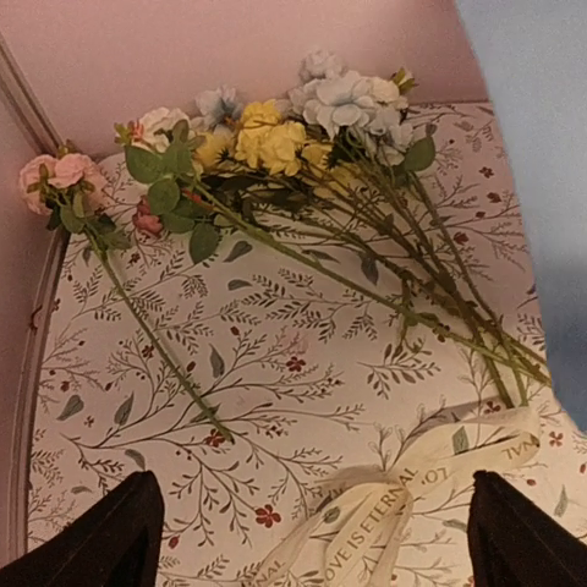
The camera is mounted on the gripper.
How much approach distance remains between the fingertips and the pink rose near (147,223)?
332 mm
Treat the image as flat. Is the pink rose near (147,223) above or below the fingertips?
above
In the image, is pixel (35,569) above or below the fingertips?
below
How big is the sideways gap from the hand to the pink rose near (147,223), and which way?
173 mm to the left
